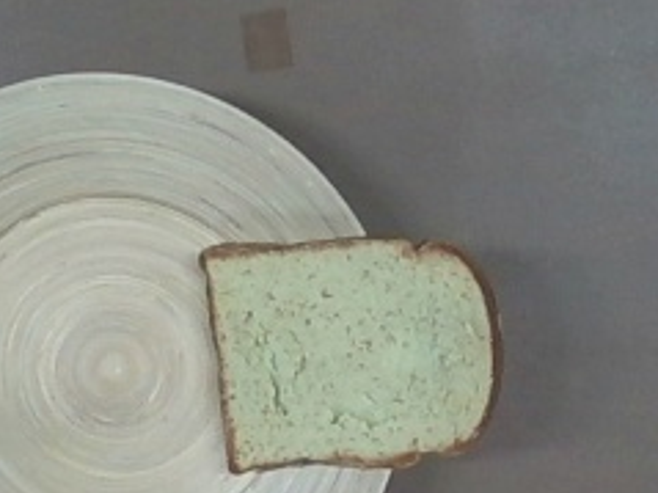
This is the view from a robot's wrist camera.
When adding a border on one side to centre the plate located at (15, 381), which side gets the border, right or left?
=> left
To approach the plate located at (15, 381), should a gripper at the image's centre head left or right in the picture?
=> left
